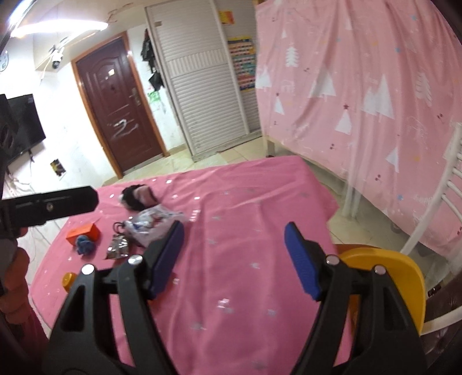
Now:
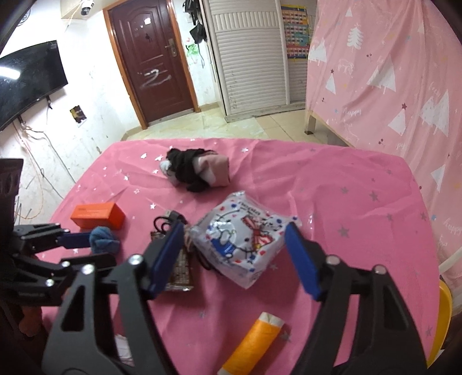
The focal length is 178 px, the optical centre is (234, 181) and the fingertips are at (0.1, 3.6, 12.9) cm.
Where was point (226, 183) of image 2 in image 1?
[153, 202]
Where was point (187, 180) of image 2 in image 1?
[131, 204]
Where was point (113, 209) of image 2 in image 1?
[92, 227]
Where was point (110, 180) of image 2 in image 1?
[91, 214]
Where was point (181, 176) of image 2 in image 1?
[129, 202]
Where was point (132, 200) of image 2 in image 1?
[105, 222]
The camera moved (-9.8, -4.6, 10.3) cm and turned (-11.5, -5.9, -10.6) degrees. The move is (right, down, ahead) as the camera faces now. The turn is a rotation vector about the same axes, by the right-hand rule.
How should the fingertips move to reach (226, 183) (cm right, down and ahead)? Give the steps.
Same point in image 1: (153, 202)
Lens distortion: too large to triangulate
Estimated depth ~ 18.3 cm
Right of the camera = (x - centre x) * depth / focal length = (226 - 234) * 18.3 / 178 = -0.8 cm
Down from the camera = (y - centre y) * depth / focal length = (183 - 181) * 18.3 / 178 = 0.2 cm
From the fingertips = (right, down, depth) - fingertips = (-0.8, 0.2, 18.3) - (0.1, 3.6, 12.9) = (-0.9, -3.4, 5.4) cm
Would closing now pinch that exact spot? no
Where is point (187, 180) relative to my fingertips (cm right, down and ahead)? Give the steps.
Same point in image 1: (131, 204)
Lens distortion: too large to triangulate
Estimated depth ~ 18.4 cm
Right of the camera ~ -5.0 cm
Down from the camera ~ -0.2 cm
From the fingertips = (right, down, depth) - fingertips = (-5.0, -0.2, 18.4) - (0.1, 3.6, 12.9) = (-5.1, -3.8, 5.5) cm
Would closing now pinch that exact spot? no
